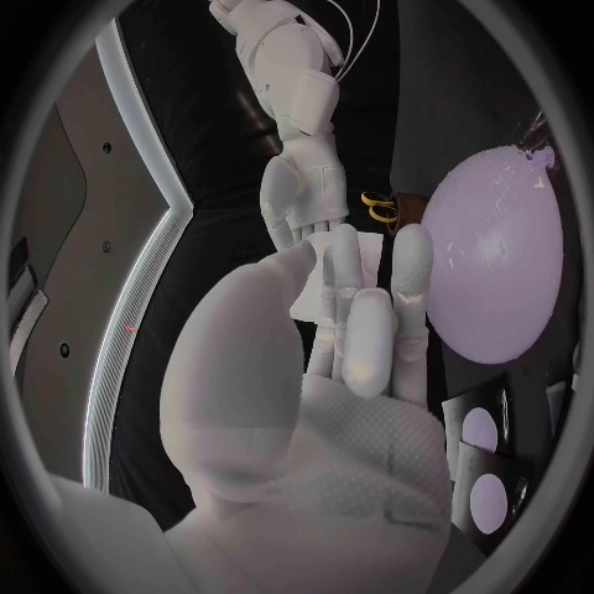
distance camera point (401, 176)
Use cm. Roughly 43.4cm.
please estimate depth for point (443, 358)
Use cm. Roughly 25.9cm.
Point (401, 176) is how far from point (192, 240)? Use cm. Roughly 129.5cm.
